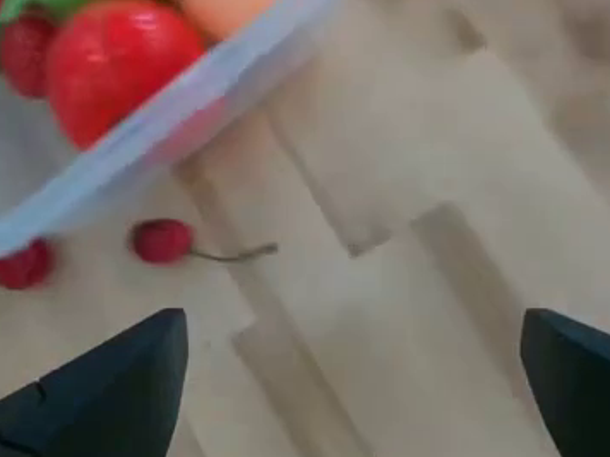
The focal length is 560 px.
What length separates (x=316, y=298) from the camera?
214 mm

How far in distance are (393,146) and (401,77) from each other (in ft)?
0.091

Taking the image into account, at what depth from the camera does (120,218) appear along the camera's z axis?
23.3 centimetres

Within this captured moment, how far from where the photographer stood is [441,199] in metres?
0.210

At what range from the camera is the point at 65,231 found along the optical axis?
0.237 metres

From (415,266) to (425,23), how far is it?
0.316 feet

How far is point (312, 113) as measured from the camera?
224 millimetres

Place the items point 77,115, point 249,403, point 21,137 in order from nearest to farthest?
point 77,115
point 249,403
point 21,137

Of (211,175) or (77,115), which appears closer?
(77,115)

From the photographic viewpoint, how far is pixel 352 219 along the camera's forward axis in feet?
0.707

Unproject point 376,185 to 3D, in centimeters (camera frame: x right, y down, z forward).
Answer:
(2.8, -1.6, 21.5)

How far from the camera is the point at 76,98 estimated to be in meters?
0.189

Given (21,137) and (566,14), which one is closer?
(566,14)

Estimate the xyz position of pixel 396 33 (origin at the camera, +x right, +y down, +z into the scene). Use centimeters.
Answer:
(3.7, -7.8, 22.2)

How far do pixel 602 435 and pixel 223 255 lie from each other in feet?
0.530

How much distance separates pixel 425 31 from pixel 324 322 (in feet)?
0.395

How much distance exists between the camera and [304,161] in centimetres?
22.2

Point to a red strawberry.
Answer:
(122,64)
